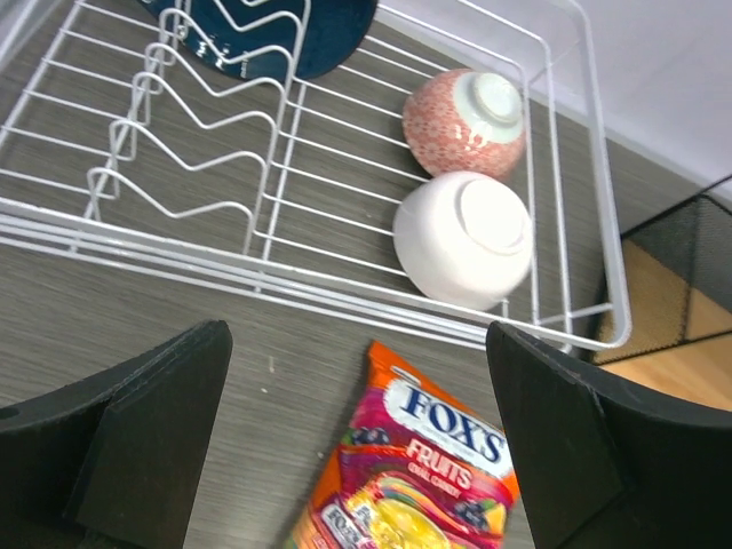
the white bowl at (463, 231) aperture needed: 9.9 centimetres
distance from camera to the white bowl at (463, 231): 29.9 centimetres
